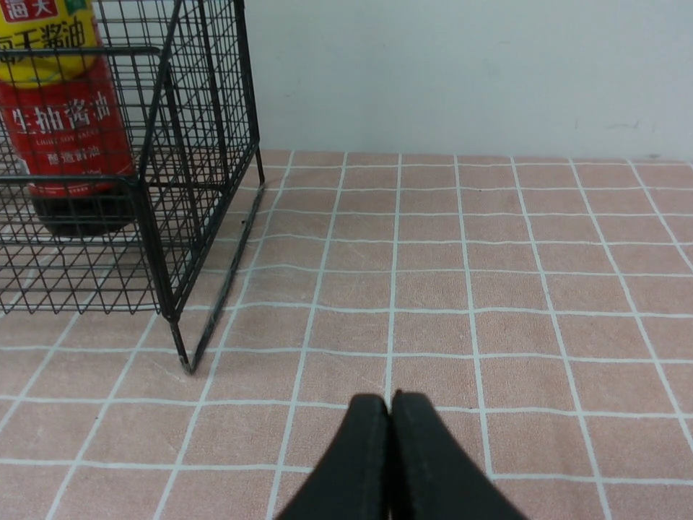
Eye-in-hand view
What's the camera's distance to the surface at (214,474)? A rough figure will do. 296 mm.
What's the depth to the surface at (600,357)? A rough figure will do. 350 mm.
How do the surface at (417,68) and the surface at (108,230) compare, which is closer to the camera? The surface at (108,230).
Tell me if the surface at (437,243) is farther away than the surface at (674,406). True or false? True.
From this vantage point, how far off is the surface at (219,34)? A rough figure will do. 449 mm.
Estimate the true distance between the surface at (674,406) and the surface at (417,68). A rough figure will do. 335 mm.
